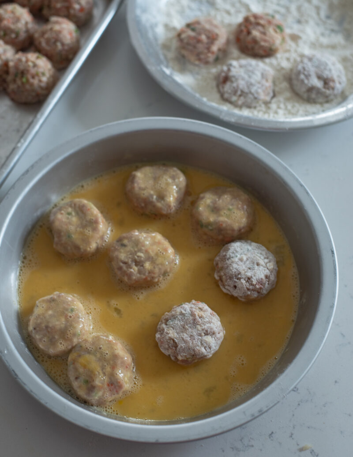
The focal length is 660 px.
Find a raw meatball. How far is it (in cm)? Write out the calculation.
Location: (100, 370)
Endpoints: (93, 335), (107, 404)
Apparent size = sqrt((107 - 93)^2 + (404 - 335)^2) = 70 px
True size: about 4.6 cm
Depth = focal length * true size / apparent size = 660 * 4.6 / 70 = 43.4 cm
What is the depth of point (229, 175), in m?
0.506
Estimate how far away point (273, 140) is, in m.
0.539
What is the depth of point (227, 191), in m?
0.492
